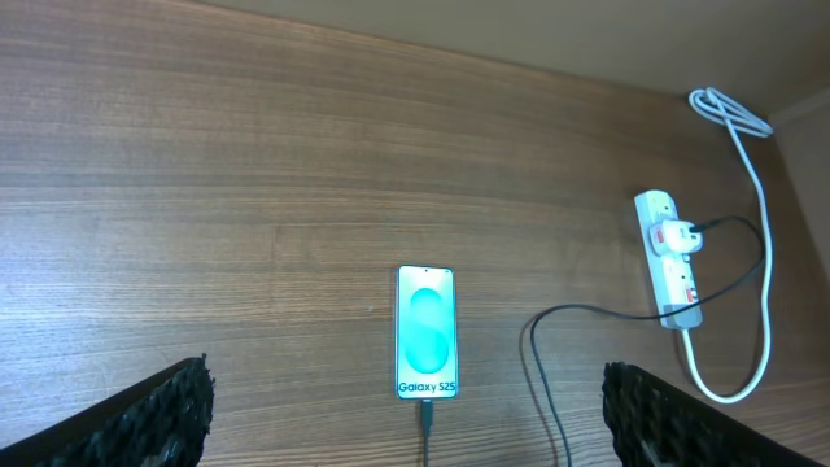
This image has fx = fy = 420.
the small rectangular smartphone side relative to gripper (left/right) ... right
forward distance from the jaw tips along the tool axis to the small rectangular smartphone (cm) ... 32.9
